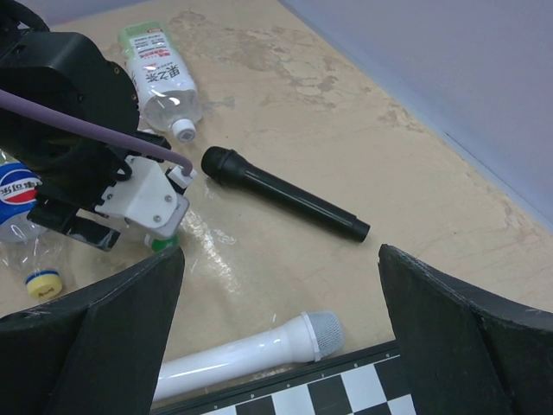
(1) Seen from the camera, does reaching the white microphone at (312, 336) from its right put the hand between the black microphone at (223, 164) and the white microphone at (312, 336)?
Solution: No.
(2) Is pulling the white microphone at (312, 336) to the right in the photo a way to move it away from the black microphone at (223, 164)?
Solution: Yes.
